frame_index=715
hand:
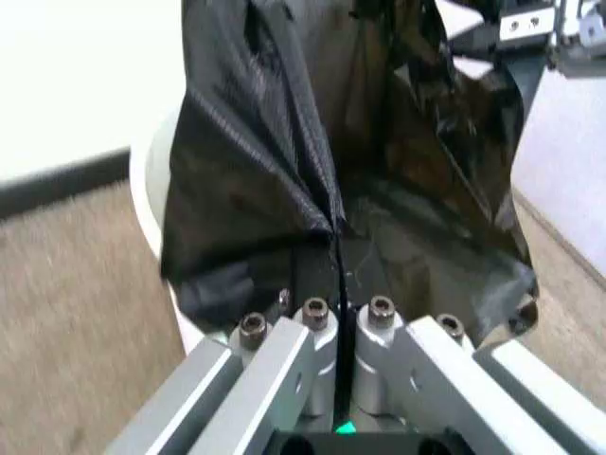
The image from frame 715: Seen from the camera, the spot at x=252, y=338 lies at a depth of 84 millimeters.
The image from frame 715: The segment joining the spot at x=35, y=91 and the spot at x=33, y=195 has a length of 140 millimeters.
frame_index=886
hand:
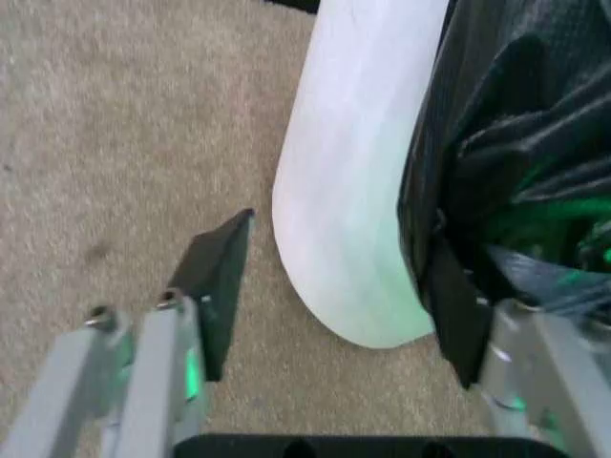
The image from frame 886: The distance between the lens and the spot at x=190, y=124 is 331 millimeters.
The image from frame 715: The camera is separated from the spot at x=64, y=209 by 516 millimeters.
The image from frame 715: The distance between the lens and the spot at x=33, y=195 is 490 millimeters.
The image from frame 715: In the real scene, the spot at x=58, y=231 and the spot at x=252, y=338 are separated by 565 millimeters, point to point.
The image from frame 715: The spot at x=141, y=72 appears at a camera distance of 491 millimeters.
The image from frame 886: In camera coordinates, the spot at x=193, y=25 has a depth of 386 millimeters.
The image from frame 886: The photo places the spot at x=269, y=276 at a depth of 300 millimeters.
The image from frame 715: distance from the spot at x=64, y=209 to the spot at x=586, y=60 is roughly 669 millimeters
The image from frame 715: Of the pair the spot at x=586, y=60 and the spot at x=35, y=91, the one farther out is the spot at x=35, y=91.
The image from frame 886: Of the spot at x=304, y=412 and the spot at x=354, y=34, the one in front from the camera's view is the spot at x=354, y=34.
